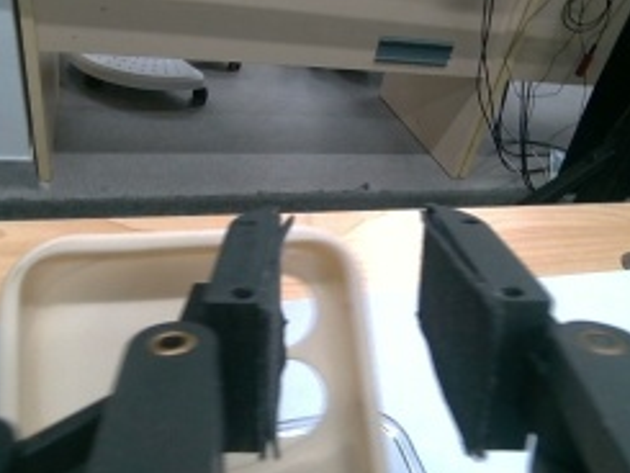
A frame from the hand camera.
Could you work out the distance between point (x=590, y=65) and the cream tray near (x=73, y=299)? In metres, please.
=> Roughly 1.756 m.
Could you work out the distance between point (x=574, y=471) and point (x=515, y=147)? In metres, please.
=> Roughly 1.801 m.
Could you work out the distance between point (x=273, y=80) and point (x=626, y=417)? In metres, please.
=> Roughly 2.081 m.
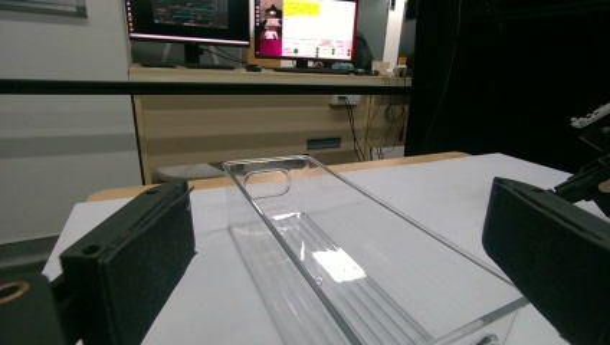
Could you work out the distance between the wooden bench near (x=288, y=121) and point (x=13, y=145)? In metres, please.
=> Roughly 1.104 m.
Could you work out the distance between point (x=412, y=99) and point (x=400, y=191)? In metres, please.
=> Roughly 1.235 m.
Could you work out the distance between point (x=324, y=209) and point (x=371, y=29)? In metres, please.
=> Roughly 4.560 m.
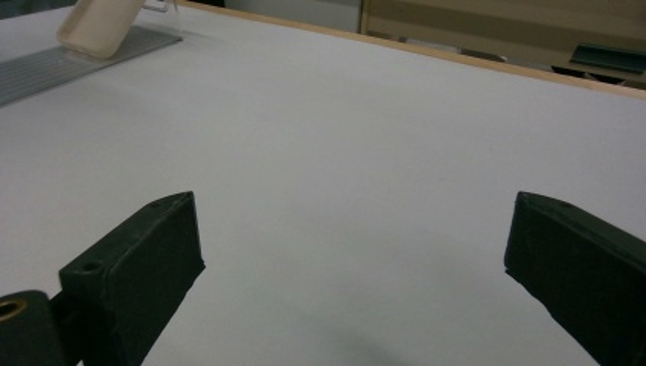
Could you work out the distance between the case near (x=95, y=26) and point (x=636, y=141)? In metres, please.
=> Roughly 0.520 m.
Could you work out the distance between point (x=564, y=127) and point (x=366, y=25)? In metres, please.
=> Roughly 1.359 m.
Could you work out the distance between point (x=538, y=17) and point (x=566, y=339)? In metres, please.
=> Roughly 1.369 m.
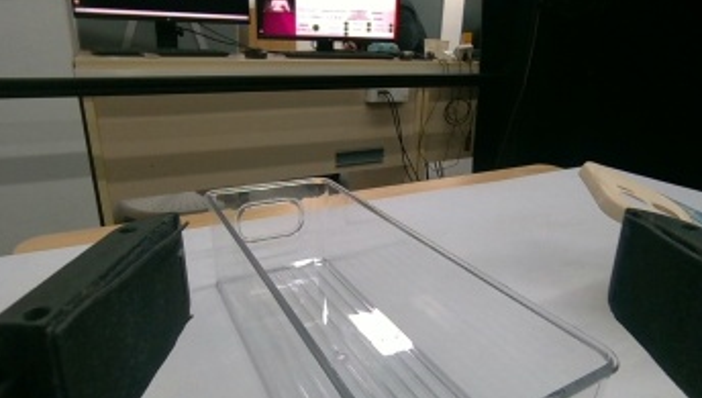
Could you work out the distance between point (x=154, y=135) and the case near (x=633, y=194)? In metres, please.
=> Roughly 1.369 m.
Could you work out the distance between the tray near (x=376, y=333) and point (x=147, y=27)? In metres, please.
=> Roughly 2.014 m.
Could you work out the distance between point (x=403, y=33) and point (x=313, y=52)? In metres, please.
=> Roughly 0.602 m.
